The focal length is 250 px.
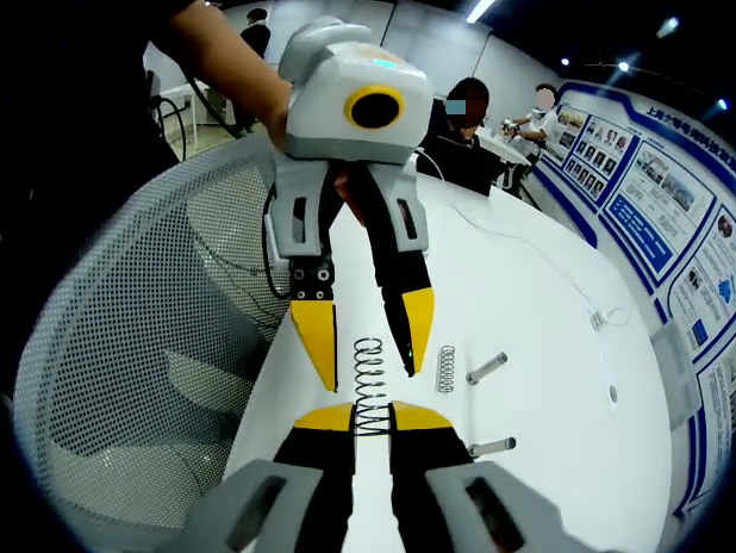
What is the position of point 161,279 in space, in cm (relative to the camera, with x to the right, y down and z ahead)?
(-17.7, 0.1, 16.1)

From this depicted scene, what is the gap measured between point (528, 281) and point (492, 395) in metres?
0.27

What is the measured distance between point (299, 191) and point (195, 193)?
0.13 meters

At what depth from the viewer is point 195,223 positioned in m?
0.18

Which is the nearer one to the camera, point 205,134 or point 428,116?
point 428,116

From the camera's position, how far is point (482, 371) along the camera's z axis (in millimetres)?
228

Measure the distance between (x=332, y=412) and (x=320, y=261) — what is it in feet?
0.24

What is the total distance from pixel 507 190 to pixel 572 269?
2090 mm

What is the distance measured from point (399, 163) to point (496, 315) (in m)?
0.28

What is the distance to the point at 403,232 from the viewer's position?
0.14 m

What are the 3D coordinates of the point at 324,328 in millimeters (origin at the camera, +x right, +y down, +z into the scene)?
(-21, 25, 120)

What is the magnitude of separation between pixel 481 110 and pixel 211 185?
1.13 m

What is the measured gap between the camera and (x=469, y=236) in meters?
0.45

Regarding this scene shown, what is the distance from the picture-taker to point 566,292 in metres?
0.43

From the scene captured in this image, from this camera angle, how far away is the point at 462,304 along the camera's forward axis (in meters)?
0.33

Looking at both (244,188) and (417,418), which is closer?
(417,418)

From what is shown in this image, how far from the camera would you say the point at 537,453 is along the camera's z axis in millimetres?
190

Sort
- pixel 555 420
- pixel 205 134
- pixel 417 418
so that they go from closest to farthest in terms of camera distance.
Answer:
pixel 417 418 < pixel 555 420 < pixel 205 134

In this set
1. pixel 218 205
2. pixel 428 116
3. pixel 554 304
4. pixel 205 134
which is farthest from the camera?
pixel 205 134

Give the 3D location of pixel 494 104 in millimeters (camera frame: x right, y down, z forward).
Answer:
(2204, -3083, 3241)

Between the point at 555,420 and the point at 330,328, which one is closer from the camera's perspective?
the point at 330,328

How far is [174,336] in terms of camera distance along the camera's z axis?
0.17 metres

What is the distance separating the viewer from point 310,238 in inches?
4.91
